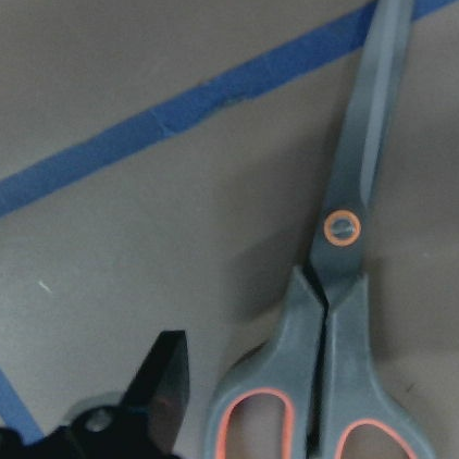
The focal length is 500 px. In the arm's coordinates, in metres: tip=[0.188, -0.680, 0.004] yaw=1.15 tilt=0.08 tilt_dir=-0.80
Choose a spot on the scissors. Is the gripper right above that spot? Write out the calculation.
Scissors: at (315, 363)
Going straight down, the gripper lands at: (337, 375)
Error right in the image: about -0.008 m
Error up in the image: about 0.002 m
Image right, in the arm's axes = (cos(yaw), sin(yaw)) = (cos(1.15), sin(1.15)) = (0.408, 0.913)
Image up, in the arm's axes = (-sin(yaw), cos(yaw)) = (-0.913, 0.408)
Move = error right * image right + error up * image up = -0.008 * (0.408, 0.913) + 0.002 * (-0.913, 0.408) = (-0.005, -0.006) m
Target = tip + move = (0.188, -0.680) + (-0.005, -0.006) = (0.183, -0.686) m
Distance to move = sqrt((-0.005)^2 + (-0.006)^2) = 0.008 m
Lined up (within 0.02 m)? 0.008 < 0.02, so yes
